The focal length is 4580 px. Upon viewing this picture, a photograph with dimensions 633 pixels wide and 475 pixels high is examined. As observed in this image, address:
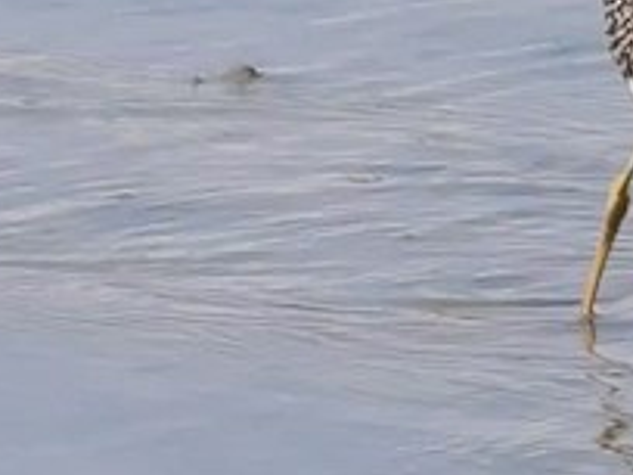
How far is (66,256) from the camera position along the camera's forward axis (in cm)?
1155

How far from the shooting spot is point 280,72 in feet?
42.4

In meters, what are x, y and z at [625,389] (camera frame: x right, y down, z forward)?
(0.73, 0.36, 10.82)

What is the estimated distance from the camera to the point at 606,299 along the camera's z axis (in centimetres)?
1156

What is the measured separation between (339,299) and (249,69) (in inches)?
67.3

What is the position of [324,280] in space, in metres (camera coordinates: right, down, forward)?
(0.02, 0.11, 11.47)

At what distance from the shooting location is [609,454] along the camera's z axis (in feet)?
33.9

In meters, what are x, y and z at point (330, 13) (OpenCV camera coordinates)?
(0.04, -0.65, 13.36)

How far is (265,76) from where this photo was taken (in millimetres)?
12896

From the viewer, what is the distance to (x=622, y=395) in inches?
424

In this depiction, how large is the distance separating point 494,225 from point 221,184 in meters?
0.73

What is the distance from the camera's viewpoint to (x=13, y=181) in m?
12.1

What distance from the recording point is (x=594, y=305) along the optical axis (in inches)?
452

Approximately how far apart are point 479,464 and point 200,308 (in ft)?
4.05

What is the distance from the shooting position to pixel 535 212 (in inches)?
483
